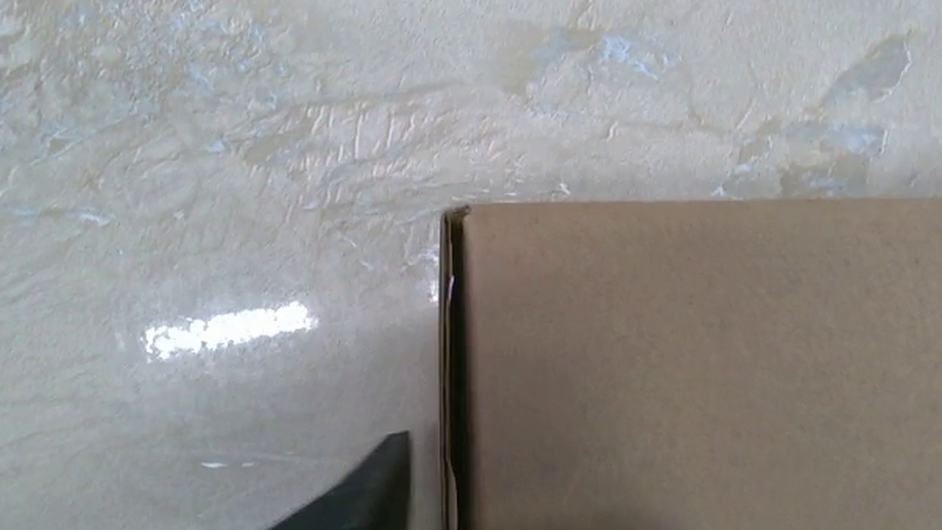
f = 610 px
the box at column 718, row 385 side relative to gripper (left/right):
Right.
